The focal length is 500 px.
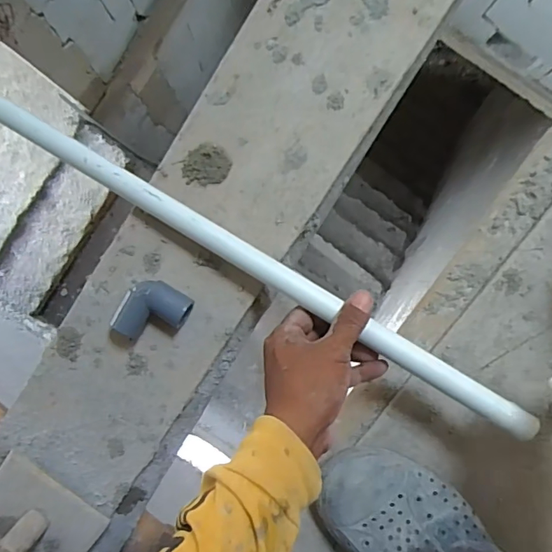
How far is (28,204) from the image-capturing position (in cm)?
225.6

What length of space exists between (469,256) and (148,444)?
353 mm

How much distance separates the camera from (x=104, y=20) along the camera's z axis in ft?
6.488

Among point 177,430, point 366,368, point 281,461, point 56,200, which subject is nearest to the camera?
point 281,461

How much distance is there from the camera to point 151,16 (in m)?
2.279

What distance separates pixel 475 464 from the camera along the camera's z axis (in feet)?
1.537

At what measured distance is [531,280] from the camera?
46.5cm

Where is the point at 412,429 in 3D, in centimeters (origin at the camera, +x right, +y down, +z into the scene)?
(12.8, 14.7, 46.7)

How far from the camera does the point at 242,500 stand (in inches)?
11.58

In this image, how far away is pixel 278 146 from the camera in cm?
44.9

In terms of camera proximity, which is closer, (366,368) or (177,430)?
(366,368)

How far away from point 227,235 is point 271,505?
220mm

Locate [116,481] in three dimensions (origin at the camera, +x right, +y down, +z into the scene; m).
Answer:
(-0.153, 0.198, 0.445)

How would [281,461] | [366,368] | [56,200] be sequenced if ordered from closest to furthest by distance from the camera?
[281,461]
[366,368]
[56,200]

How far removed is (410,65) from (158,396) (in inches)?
14.34

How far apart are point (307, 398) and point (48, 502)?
0.284 meters

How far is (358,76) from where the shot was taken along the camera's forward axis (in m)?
0.453

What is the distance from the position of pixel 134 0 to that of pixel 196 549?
2.253 m

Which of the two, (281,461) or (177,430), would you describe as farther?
(177,430)

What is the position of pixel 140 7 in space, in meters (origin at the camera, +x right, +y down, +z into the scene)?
(-0.573, -1.097, 2.157)

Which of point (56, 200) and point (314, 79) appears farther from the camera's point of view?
point (56, 200)

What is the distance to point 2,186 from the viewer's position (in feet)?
7.509

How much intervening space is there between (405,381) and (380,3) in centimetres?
33.0
